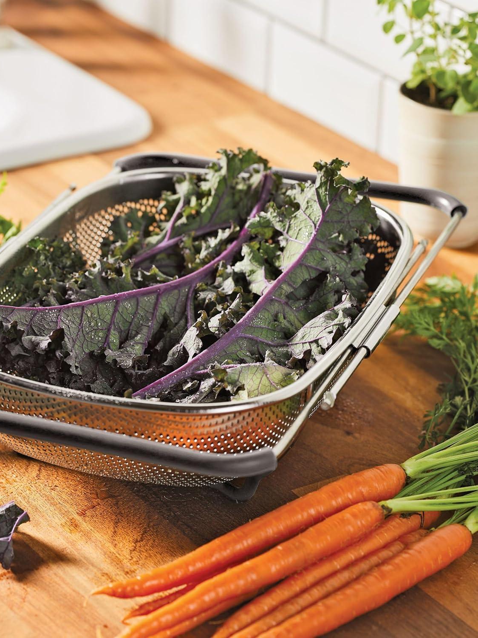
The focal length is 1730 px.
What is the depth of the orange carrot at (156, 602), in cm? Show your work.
Edges: (123, 620), (197, 583)
Physical size: about 4.7 cm
Size in the image = sqrt((197 - 123)^2 + (620 - 583)^2) = 83 px
Distance from the camera = focal length * physical size / size in the image = 1730 * 4.7 / 83 = 98.0 cm
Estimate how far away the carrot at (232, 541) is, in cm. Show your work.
Edges: (112, 596), (403, 472)
Physical size: about 18.4 cm
Size in the image = sqrt((403 - 112)^2 + (596 - 472)^2) = 316 px
Distance from the camera = focal length * physical size / size in the image = 1730 * 18.4 / 316 = 100.7 cm
